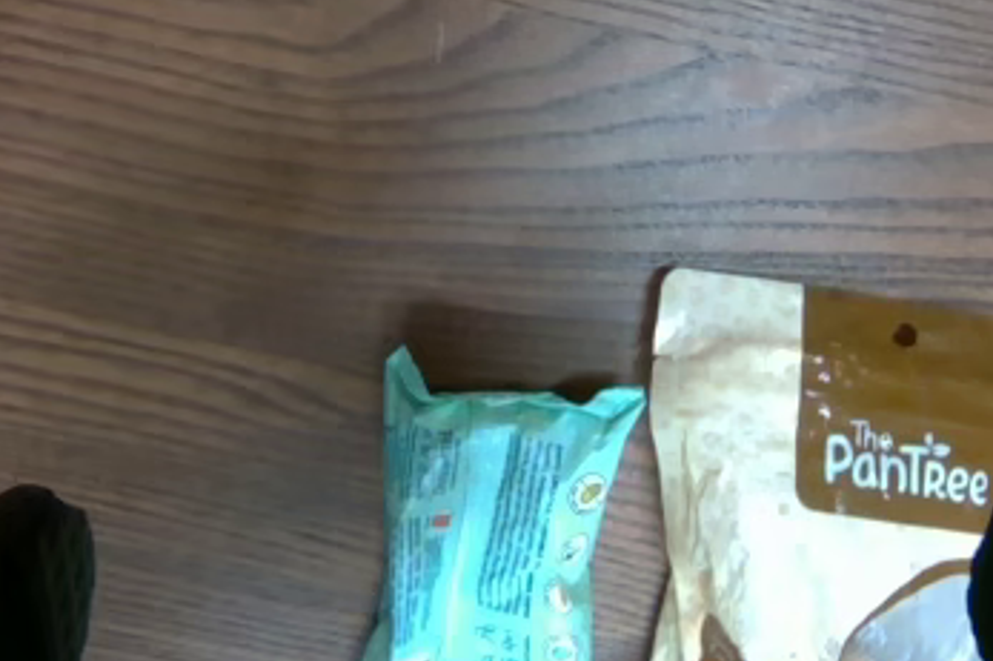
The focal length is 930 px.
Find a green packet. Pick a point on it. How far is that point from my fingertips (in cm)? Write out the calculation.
Where the fingertips would meet: pixel (514, 543), depth ≈ 9.5 cm
Green packet: pixel (505, 459), depth ≈ 26.8 cm
Forward = object depth − fingertip depth = 26.8 − 9.5 = 17.3 cm
Right of the fingertips ≈ -0.5 cm
Down from the fingertips ≈ 3.7 cm
Total distance = √(forward² + right² + down²) = √(17.3² + (-0.5)² + 3.7²) = 17.7 cm
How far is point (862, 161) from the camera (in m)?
0.296
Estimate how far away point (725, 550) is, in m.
0.266
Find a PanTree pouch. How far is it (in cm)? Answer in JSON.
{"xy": [859, 413], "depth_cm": 27.6}
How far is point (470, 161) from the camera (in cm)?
29.3
